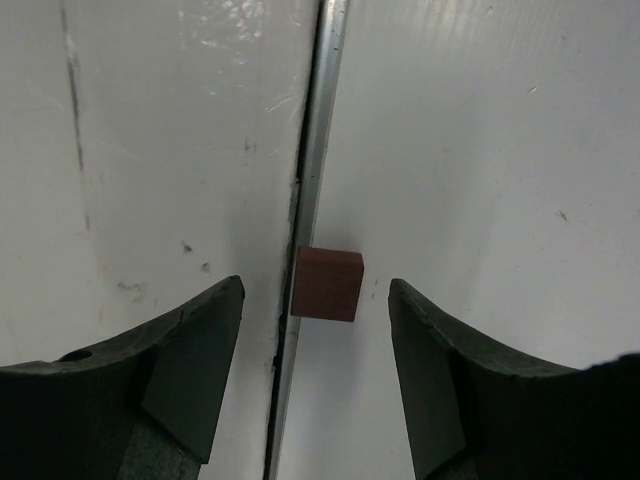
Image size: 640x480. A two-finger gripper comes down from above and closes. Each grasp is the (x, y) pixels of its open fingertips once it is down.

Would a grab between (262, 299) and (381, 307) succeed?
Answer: Yes

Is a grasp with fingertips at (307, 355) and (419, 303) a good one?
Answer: No

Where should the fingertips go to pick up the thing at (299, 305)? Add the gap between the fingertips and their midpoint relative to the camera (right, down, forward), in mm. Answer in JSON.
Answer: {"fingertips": [[269, 274], [381, 288]], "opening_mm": 53, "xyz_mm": [-1, 20, 182]}

